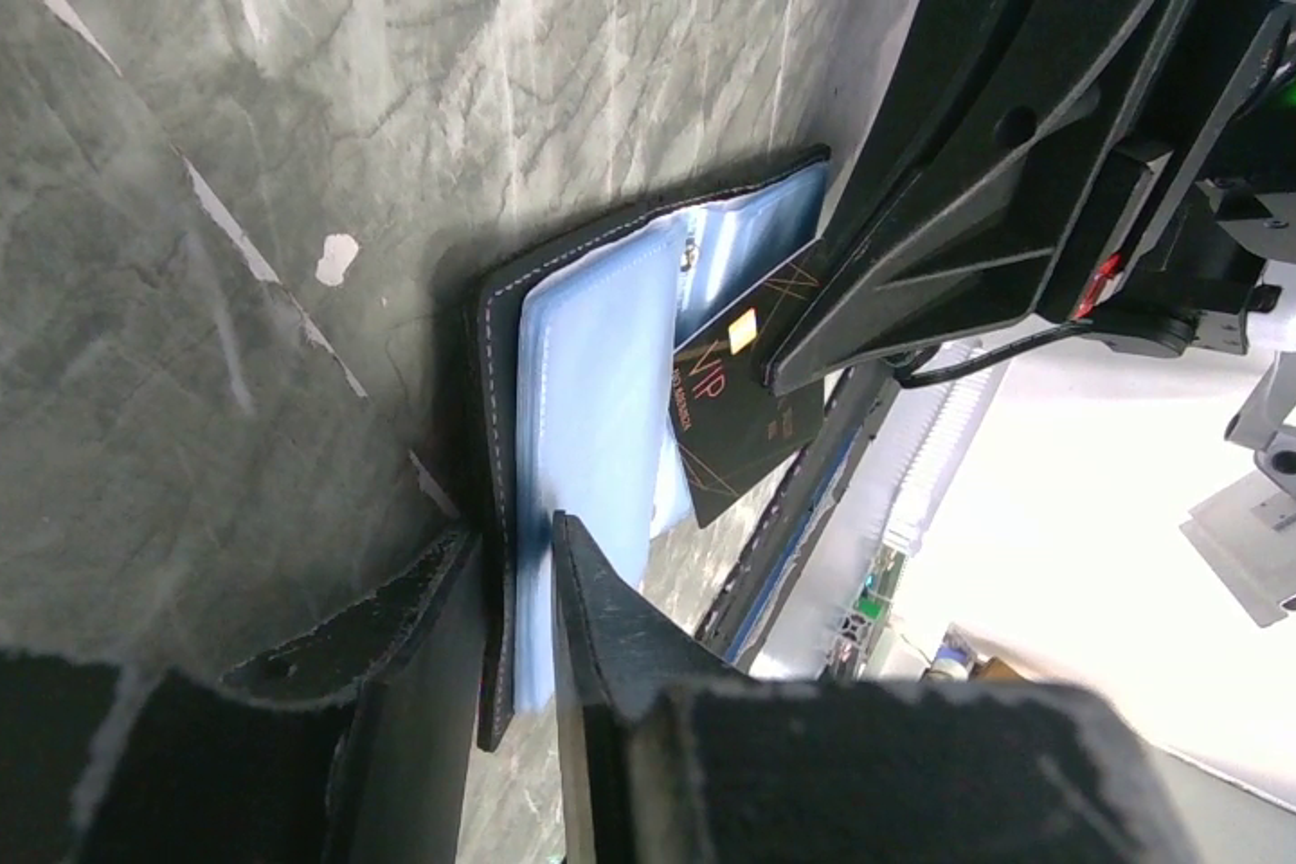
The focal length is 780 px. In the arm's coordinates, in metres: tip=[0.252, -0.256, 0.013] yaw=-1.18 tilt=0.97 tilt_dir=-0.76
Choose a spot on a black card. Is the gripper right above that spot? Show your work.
Black card: pixel (742, 427)
Spot straight below the gripper: (515, 527)
Offset right in the picture ≈ 0.095 m
Offset up in the picture ≈ -0.020 m (measured in the arm's xy plane; from this camera angle, the point appears above the landing spot)
Picture right, in the arm's axes = (cos(yaw), sin(yaw)) = (cos(-1.18), sin(-1.18)) = (0.381, -0.925)
Picture up, in the arm's axes = (-sin(yaw), cos(yaw)) = (0.925, 0.381)
Move = offset right × picture right + offset up × picture up = 0.095 × (0.381, -0.925) + (-0.020) × (0.925, 0.381) = (0.018, -0.095) m
Target = tip + move = (0.252, -0.256) + (0.018, -0.095) = (0.270, -0.351) m
Distance to move = √(0.018² + (-0.095)²) = 0.097 m
Lined up (within 0.02 m)? 0.097 ≥ 0.02, so no
